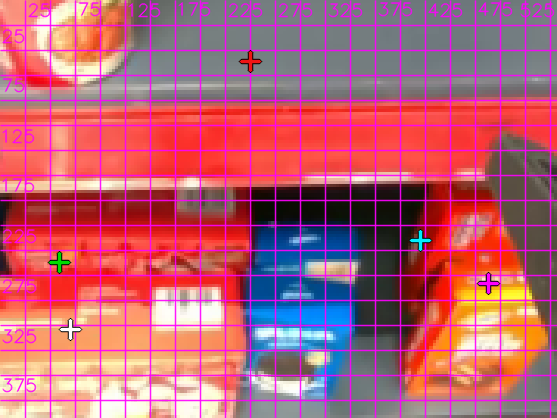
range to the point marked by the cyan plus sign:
642 mm
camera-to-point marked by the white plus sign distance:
479 mm
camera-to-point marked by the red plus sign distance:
306 mm
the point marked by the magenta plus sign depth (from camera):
557 mm
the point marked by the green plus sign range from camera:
549 mm
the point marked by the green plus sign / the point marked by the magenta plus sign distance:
367 mm
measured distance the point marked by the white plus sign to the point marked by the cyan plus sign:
343 mm
